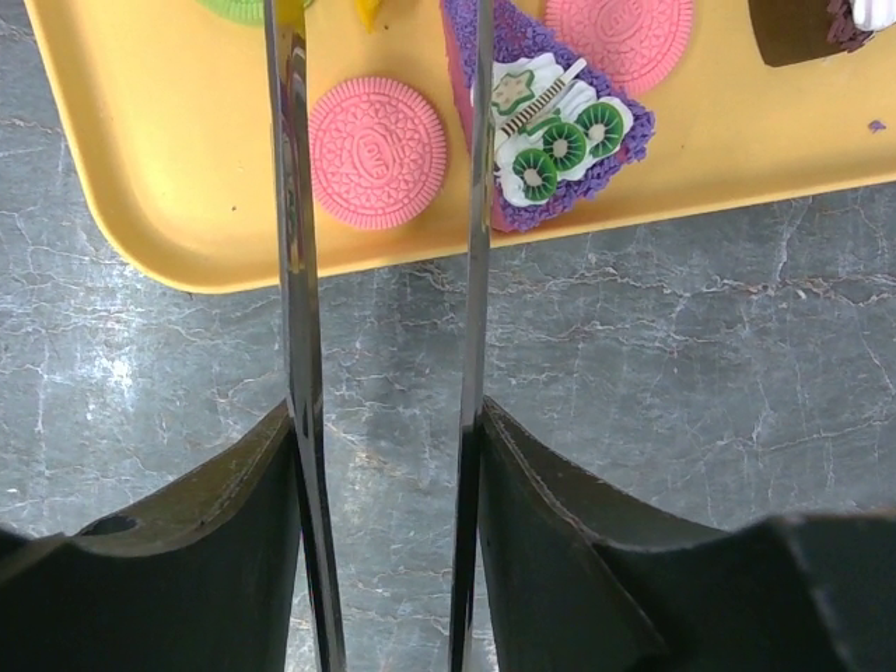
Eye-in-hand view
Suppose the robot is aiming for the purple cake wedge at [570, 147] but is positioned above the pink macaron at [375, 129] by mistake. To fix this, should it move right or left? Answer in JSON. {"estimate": "right"}
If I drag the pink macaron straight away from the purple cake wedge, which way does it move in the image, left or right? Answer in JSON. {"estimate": "left"}
